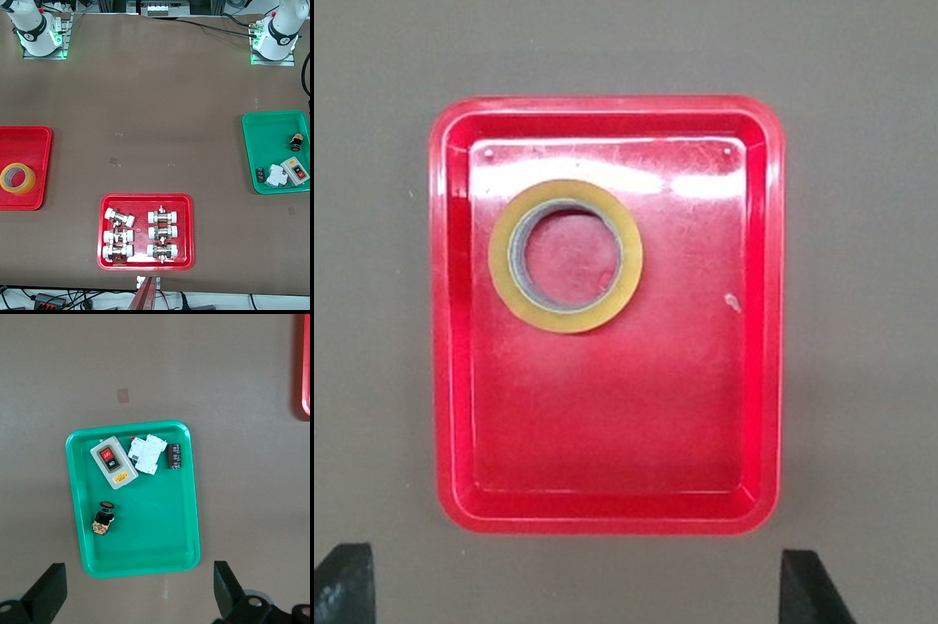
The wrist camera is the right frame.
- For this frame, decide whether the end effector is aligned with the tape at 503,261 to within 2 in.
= No
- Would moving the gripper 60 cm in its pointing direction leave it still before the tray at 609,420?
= No
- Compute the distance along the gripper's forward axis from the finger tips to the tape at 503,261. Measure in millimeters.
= 348
